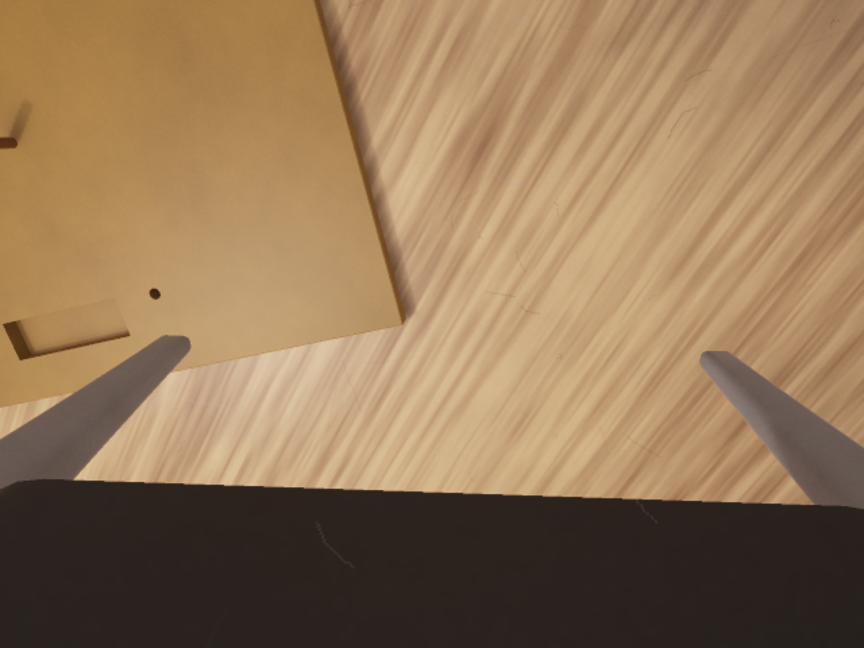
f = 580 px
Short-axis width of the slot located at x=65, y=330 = 0.8 in
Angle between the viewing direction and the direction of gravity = 19°
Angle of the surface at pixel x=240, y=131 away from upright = 90°
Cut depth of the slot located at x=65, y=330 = 0.3 in
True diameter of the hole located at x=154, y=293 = 0.2 in
